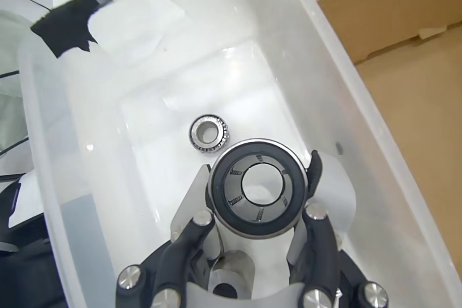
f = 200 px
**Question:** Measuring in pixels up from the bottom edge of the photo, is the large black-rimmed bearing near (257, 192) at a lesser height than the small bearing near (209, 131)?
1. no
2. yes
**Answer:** 2. yes

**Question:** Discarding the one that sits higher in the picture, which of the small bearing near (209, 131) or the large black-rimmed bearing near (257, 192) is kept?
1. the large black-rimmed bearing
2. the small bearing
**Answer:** 1. the large black-rimmed bearing

